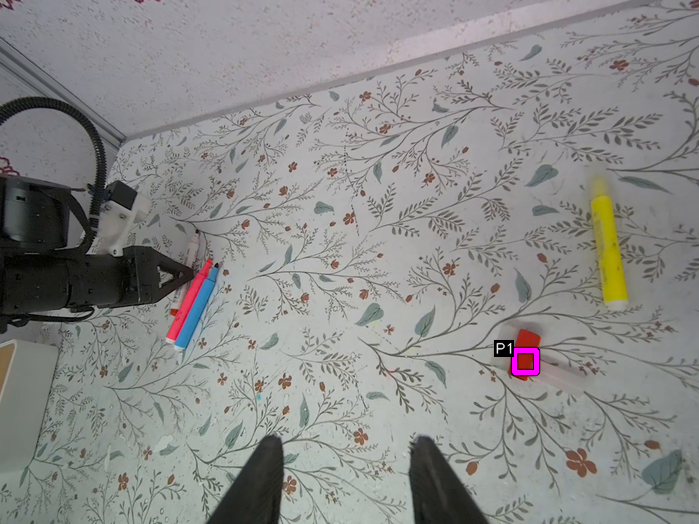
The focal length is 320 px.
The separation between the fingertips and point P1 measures 232 millimeters.
